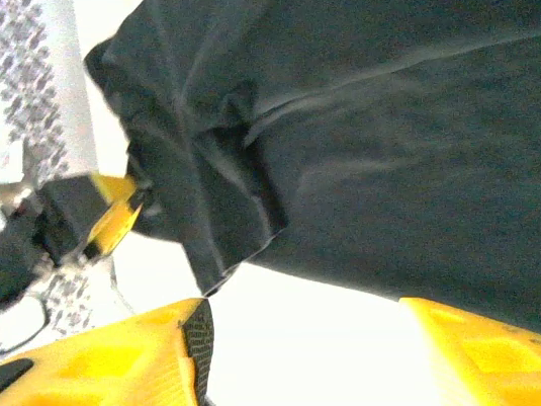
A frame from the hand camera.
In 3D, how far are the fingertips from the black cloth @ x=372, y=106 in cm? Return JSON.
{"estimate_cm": 12}
